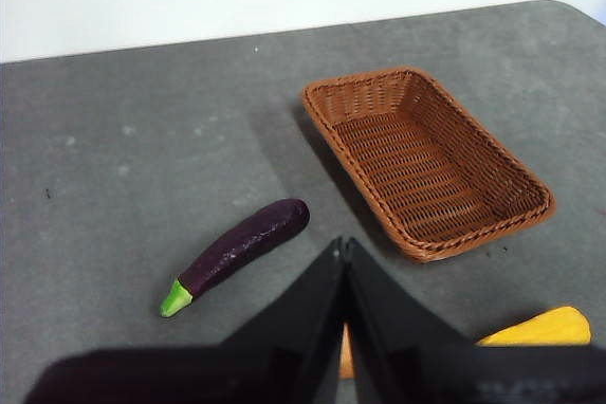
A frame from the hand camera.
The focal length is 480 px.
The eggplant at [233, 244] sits 0.455 m from the camera.
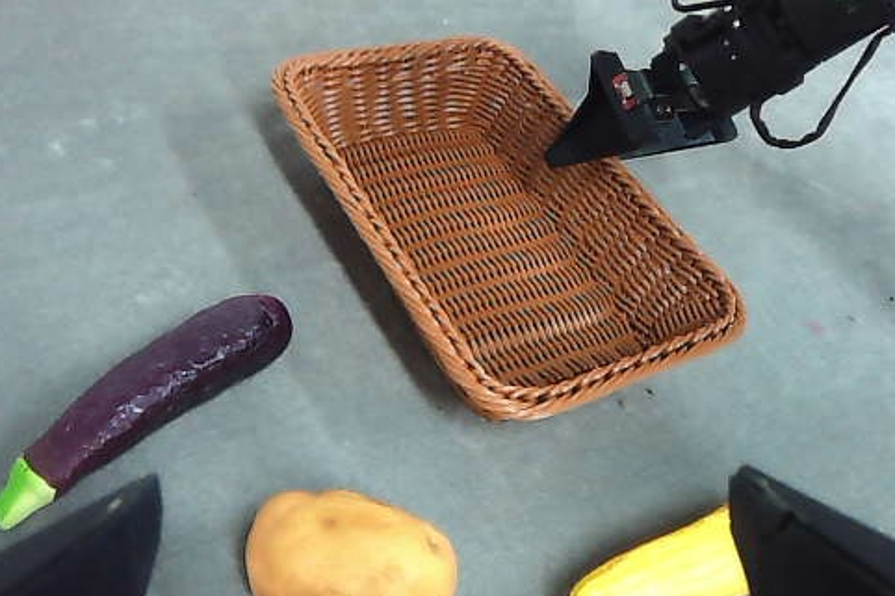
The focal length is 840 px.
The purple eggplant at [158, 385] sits 0.404 m from the camera.
